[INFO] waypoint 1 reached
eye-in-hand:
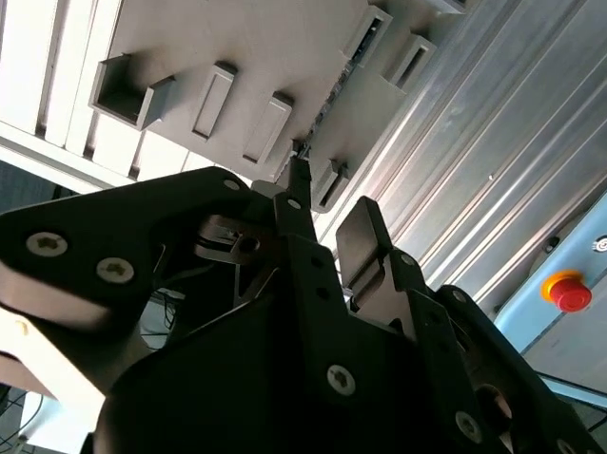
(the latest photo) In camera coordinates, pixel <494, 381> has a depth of 10.0 cm.
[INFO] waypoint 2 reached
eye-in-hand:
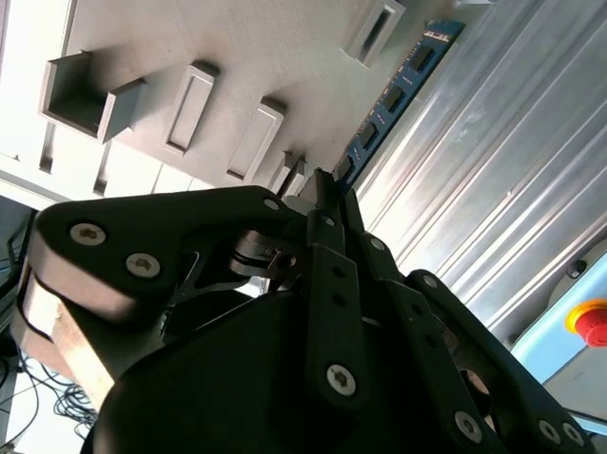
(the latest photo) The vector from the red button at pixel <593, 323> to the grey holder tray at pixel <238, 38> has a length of 32.1 cm.
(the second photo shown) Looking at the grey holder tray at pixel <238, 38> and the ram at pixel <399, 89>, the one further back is the grey holder tray.
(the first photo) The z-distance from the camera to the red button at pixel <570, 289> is 31.6 cm.
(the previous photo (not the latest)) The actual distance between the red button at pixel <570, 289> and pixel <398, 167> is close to 17.8 cm.
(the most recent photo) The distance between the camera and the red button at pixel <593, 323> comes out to 27.9 cm.
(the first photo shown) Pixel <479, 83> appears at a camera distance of 28.5 cm.
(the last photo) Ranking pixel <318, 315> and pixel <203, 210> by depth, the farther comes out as pixel <203, 210>.
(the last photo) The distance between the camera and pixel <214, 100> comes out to 24.3 cm.
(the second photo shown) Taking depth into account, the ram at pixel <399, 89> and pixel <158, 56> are 15.8 cm apart.
